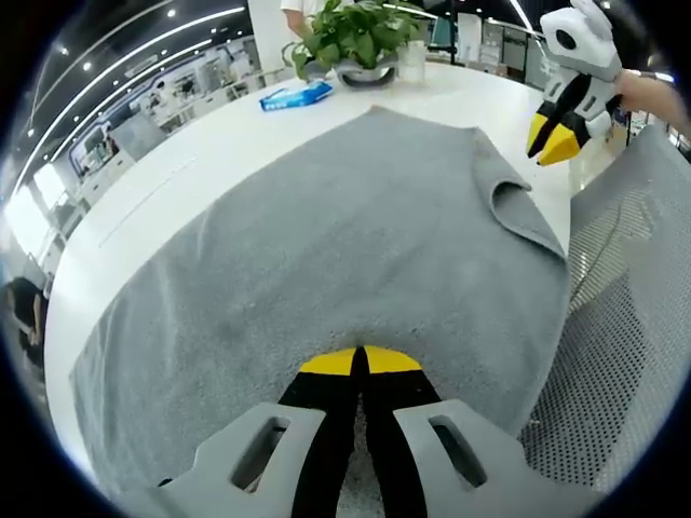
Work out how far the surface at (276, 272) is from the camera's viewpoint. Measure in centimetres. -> Around 16.0 centimetres.
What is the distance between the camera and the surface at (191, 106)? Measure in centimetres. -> Around 167.7 centimetres.
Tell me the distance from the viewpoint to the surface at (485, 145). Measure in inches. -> Around 9.3 inches.
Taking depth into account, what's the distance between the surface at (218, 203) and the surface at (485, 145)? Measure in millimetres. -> Around 335 millimetres.
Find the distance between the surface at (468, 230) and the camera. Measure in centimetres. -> Around 16.6 centimetres.
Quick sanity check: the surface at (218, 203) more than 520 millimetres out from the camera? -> No.
